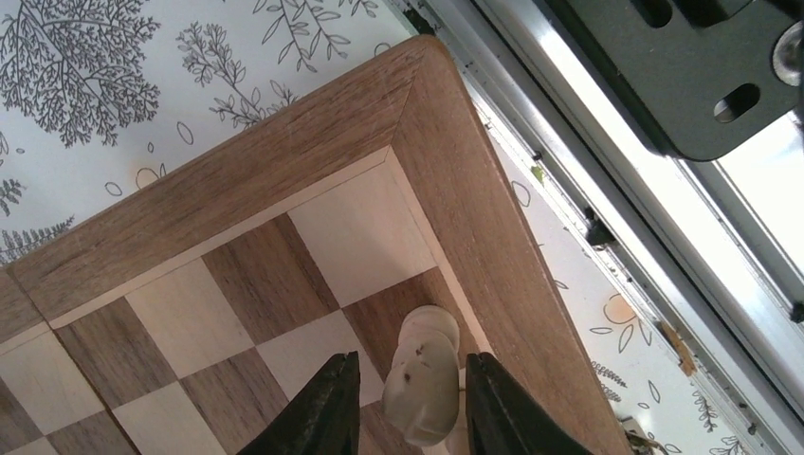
> How much should the end effector move right or left, up or down, and forward or back to get to the board at (285,161)?
left 3.3 cm, up 4.2 cm and forward 3.2 cm
